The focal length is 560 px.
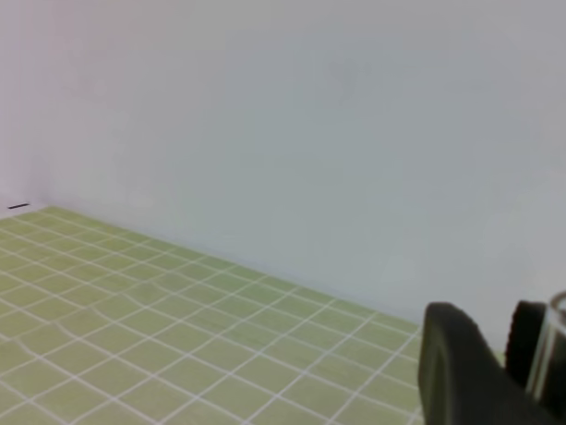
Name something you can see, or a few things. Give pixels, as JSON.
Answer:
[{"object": "clear test tube", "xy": [554, 346]}]

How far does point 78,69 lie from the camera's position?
2.558 ft

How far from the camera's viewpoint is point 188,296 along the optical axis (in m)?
0.59

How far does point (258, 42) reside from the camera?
60.3 centimetres

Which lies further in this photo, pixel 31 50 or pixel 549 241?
pixel 31 50

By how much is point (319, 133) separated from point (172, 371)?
0.922 ft

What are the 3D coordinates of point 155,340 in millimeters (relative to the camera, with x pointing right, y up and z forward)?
(-115, -116, 504)

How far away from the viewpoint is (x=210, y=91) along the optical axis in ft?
2.15

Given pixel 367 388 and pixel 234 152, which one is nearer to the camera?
pixel 367 388

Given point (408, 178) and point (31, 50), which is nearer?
point (408, 178)

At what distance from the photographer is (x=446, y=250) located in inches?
21.27

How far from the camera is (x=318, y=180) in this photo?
603mm

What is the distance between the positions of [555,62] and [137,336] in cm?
42.0

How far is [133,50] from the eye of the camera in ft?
2.33

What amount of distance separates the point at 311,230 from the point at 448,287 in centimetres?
15.8

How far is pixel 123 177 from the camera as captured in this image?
779 mm

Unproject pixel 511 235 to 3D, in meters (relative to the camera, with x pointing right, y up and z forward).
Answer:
(0.202, -0.020, 0.502)

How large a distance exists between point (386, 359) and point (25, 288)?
38.0 cm
